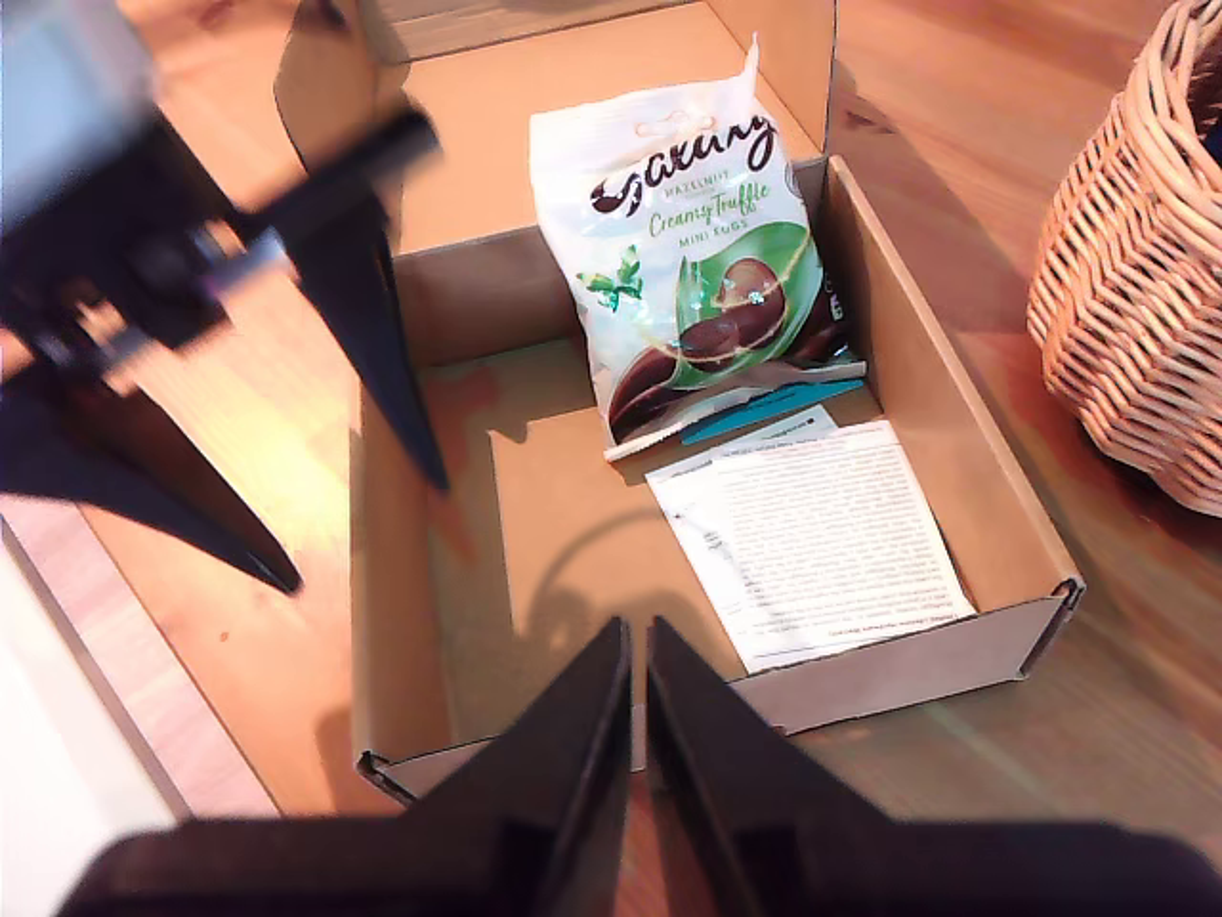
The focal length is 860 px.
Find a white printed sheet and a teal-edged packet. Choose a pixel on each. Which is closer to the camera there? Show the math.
White printed sheet: at (812, 537), depth ≈ 32.2 cm
Teal-edged packet: at (774, 405), depth ≈ 35.7 cm
Depths: 32.2 < 35.7
Closer: white printed sheet
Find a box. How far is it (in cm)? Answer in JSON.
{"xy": [898, 669], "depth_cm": 25.2}
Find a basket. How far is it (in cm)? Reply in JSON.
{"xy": [1146, 268], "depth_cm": 25.2}
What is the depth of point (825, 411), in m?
0.353
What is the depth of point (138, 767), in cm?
30.2
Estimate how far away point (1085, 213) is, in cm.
28.2
